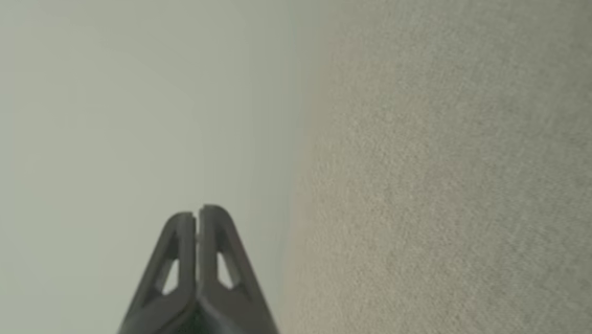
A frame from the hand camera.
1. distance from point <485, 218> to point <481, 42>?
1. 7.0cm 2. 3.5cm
1
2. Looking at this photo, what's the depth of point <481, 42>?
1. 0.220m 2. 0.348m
1
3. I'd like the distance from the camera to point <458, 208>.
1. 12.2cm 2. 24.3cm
2
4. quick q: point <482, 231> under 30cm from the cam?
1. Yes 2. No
1
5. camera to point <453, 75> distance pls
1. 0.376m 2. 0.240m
2
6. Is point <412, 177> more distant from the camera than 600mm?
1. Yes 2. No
2
